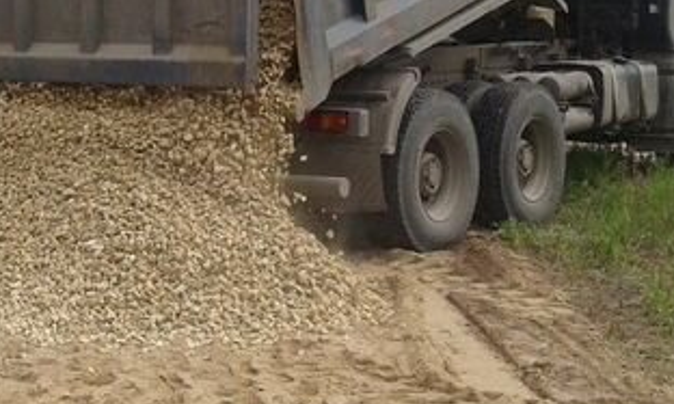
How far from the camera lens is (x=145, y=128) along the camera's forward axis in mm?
6748

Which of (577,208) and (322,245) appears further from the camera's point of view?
(577,208)

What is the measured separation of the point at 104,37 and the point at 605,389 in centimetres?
302

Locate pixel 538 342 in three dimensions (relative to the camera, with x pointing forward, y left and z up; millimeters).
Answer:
(6179, -846, -589)

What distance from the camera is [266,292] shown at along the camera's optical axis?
6.20 metres

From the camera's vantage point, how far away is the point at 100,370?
5379 mm

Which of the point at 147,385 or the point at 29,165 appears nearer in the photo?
the point at 147,385

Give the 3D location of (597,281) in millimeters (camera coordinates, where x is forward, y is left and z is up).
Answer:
(7389, -1305, -397)

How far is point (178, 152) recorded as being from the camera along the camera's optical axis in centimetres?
663

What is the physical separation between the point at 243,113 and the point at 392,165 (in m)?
1.27

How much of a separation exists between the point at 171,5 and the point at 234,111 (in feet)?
1.97

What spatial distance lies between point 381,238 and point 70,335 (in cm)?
269

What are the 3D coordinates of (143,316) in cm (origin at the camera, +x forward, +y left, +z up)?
(591, 81, -48)

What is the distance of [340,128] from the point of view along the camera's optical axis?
735 centimetres

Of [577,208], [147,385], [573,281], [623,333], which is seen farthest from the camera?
[577,208]

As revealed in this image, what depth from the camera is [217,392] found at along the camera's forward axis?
5.19m

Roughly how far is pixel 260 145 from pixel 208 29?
24.1 inches

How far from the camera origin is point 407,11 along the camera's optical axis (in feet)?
25.0

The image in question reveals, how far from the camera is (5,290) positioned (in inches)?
239

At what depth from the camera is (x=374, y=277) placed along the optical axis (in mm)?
7392

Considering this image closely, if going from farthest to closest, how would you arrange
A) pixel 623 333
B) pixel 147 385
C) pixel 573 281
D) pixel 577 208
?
pixel 577 208 > pixel 573 281 > pixel 623 333 > pixel 147 385

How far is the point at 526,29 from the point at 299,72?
337 centimetres

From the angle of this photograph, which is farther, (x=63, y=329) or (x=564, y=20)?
(x=564, y=20)
